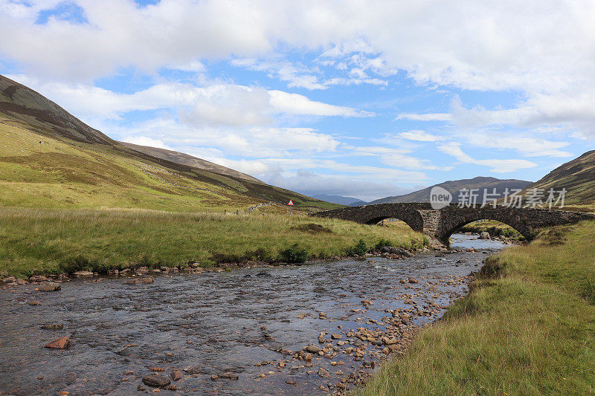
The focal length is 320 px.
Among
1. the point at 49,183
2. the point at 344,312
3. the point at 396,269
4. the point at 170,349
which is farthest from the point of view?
the point at 49,183

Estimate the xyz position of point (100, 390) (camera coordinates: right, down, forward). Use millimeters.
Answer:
(-4787, 4688, 7762)

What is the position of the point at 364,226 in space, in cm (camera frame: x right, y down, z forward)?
(999, 420, 4734)

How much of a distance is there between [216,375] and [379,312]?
859cm

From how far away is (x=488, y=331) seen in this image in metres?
9.41

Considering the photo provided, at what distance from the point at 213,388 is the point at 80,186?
74159 mm

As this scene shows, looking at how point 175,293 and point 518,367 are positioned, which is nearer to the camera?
point 518,367

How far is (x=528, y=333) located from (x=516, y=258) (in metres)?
15.9

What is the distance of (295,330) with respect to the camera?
12.3 m

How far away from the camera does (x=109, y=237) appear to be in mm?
24000

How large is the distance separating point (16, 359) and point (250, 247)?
19.2 metres

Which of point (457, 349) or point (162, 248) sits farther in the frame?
point (162, 248)

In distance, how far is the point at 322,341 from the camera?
11.2 m

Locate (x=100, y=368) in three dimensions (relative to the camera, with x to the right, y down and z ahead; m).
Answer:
(-5.44, 4.71, 8.79)

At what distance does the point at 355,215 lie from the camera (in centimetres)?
5803

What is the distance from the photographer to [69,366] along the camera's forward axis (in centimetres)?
879

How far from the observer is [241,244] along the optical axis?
28.3 meters

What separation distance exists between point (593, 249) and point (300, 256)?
2052 centimetres

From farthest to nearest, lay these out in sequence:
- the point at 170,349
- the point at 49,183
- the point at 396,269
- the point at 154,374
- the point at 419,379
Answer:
the point at 49,183
the point at 396,269
the point at 170,349
the point at 154,374
the point at 419,379

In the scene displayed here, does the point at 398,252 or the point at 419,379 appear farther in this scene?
the point at 398,252

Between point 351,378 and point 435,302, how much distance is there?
9942 mm

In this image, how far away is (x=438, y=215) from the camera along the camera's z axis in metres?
51.1

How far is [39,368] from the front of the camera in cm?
857
